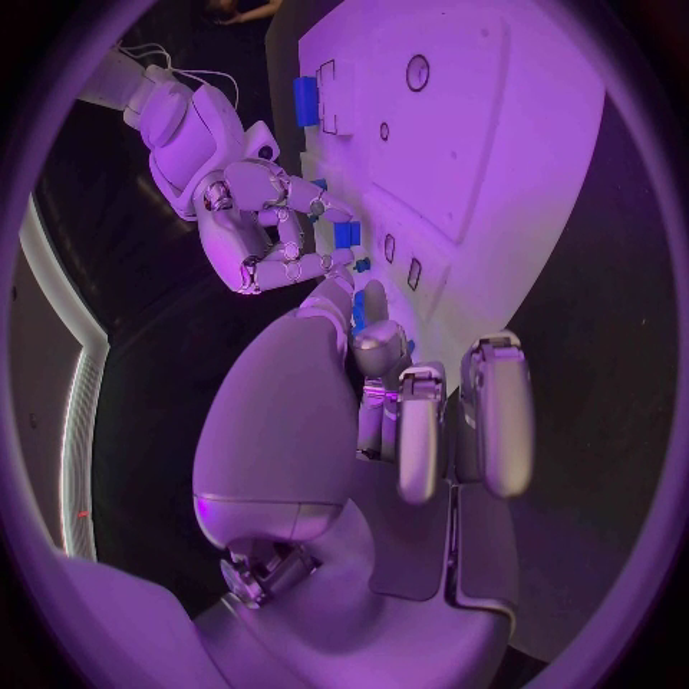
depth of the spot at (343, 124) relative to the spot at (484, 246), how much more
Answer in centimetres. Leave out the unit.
6.1
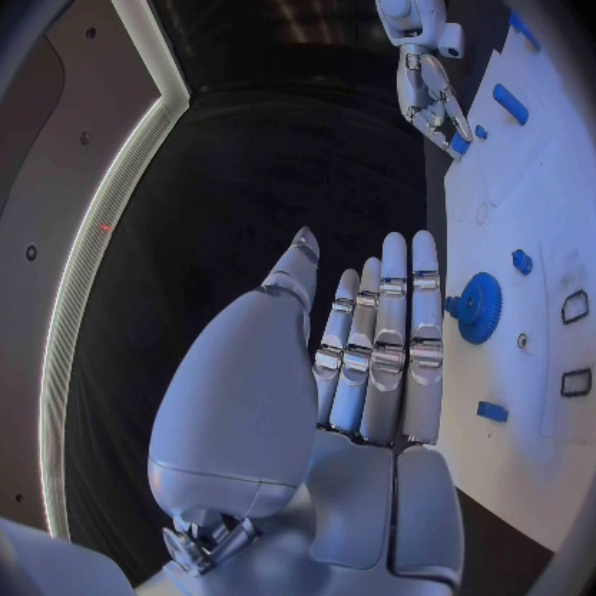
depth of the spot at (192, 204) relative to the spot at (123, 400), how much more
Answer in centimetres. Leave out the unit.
21.0
